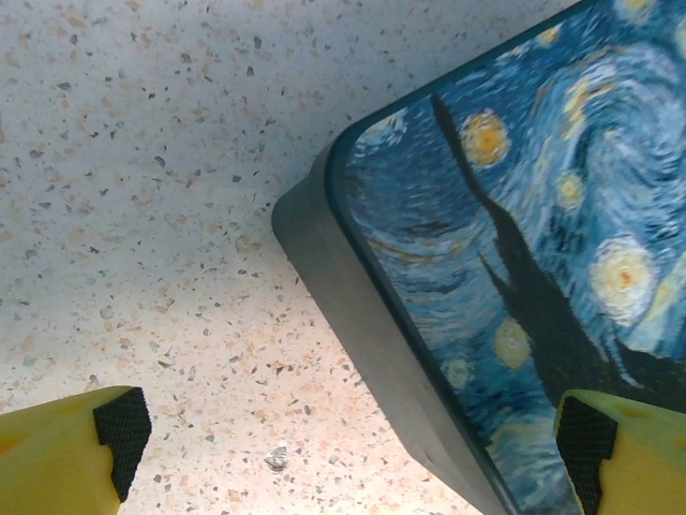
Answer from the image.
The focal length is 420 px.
### Depth order question: does the surface at (x=337, y=313) come after the surface at (x=422, y=39) going away from the camera? (Y/N)
N

### Depth order question: does the surface at (x=378, y=208) come after the surface at (x=236, y=278) going away from the camera? (Y/N)
N

### From the viewpoint of this shot, is the surface at (x=232, y=373) under 8 in away? (Y/N)
Y

